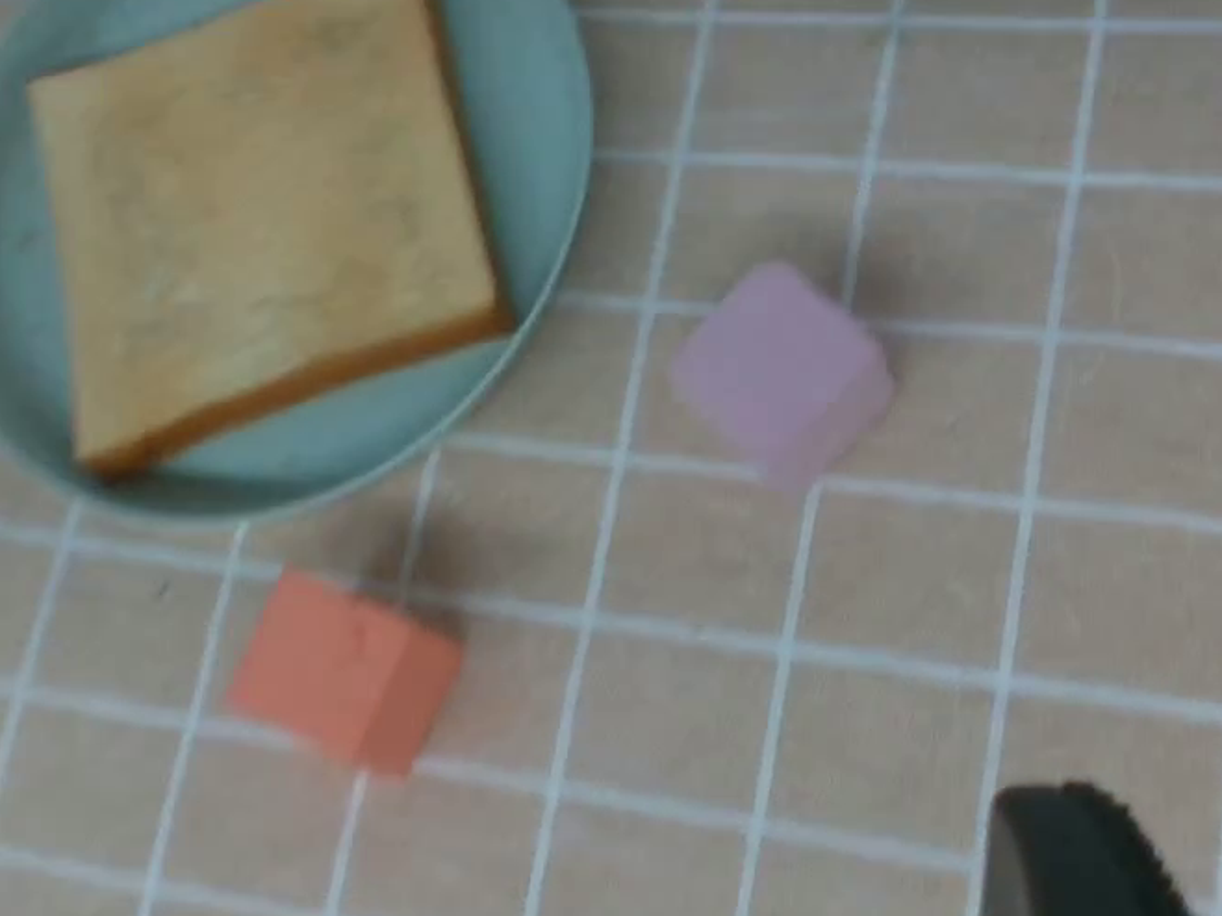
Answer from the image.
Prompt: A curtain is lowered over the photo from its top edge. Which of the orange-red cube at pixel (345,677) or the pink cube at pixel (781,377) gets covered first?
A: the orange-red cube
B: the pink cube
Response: B

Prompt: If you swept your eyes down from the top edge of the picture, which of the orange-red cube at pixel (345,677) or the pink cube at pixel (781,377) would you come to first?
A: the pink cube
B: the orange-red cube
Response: A

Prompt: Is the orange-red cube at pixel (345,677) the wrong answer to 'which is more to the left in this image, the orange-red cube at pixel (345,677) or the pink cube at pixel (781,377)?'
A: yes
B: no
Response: B

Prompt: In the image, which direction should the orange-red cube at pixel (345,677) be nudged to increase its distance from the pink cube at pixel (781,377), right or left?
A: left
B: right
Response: A

